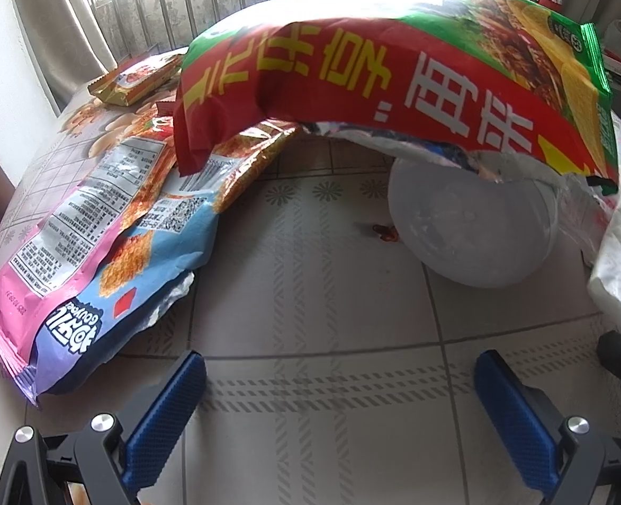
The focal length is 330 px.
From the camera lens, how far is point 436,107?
66 mm

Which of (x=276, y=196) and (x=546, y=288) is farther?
(x=276, y=196)

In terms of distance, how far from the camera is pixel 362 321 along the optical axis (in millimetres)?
122

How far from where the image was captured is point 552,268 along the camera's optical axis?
12.5 centimetres

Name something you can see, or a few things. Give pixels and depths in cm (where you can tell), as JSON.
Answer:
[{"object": "small orange packet", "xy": [135, 82], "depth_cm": 24.1}, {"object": "white tub", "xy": [474, 233]}, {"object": "round table", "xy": [315, 291], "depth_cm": 13.1}]

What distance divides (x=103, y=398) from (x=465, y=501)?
0.478ft

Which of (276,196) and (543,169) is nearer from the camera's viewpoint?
(543,169)

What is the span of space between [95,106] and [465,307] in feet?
1.319

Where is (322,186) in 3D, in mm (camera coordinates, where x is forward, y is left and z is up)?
(167, -6, 34)

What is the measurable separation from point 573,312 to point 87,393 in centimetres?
22.1

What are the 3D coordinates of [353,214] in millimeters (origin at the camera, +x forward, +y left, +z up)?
(154, -20, 18)

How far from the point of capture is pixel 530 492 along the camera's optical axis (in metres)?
0.072

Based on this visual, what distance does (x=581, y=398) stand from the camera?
0.087m

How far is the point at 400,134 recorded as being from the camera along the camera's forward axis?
72 mm

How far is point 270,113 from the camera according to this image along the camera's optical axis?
0.266 feet

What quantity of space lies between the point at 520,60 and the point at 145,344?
0.539ft

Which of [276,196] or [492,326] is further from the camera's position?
[276,196]

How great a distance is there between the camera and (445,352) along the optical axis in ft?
0.363
